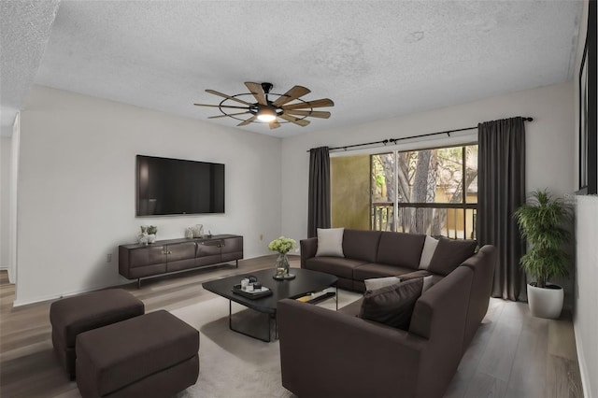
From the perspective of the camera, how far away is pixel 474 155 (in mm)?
4719

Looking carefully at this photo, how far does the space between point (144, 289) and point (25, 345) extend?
1606 mm

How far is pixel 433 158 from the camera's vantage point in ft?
17.2

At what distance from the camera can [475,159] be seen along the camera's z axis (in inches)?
186

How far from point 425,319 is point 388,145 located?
13.6 feet

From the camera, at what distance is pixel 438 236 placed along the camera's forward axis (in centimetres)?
505

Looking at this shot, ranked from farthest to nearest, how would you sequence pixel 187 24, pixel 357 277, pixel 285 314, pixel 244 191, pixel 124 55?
pixel 244 191
pixel 357 277
pixel 124 55
pixel 187 24
pixel 285 314

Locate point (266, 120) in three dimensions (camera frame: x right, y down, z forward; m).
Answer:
(-0.37, -0.89, 3.56)

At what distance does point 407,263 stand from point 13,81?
182 inches

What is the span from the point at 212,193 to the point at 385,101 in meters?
3.29

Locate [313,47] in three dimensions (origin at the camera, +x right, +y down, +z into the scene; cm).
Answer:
(13, -138, 284)

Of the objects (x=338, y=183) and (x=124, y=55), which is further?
(x=338, y=183)

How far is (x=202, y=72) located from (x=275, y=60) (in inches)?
34.8

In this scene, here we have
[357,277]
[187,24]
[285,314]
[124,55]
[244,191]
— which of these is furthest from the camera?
[244,191]

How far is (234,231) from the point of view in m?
6.04

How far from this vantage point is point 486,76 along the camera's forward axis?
3.50m

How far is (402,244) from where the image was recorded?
13.6 feet

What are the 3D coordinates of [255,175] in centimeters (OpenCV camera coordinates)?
(-90, -49, 645)

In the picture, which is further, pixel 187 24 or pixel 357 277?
pixel 357 277

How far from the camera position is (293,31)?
2.57 meters

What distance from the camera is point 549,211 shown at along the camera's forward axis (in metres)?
3.37

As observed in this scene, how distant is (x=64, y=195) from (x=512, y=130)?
5750mm

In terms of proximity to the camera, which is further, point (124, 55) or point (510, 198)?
point (510, 198)
